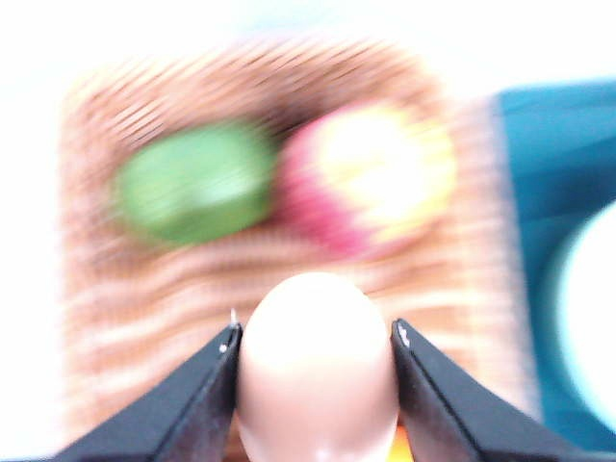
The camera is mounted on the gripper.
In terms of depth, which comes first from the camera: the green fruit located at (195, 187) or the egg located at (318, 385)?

egg

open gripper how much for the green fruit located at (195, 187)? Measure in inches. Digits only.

2.9

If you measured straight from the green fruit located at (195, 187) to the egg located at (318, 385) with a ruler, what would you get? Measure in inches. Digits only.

4.9

